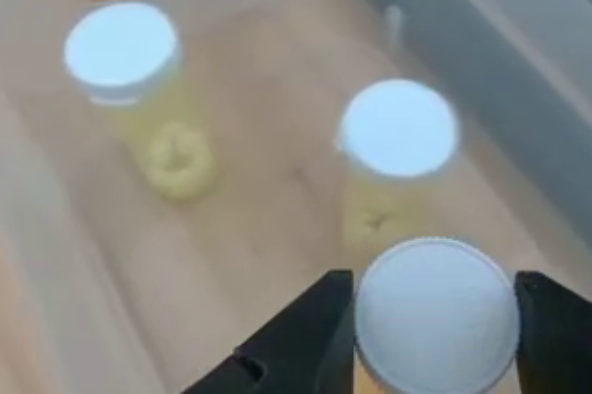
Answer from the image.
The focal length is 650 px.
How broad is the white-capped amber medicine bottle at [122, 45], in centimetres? ~2.4 centimetres
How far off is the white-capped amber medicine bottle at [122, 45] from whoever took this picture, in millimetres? ~163 millimetres
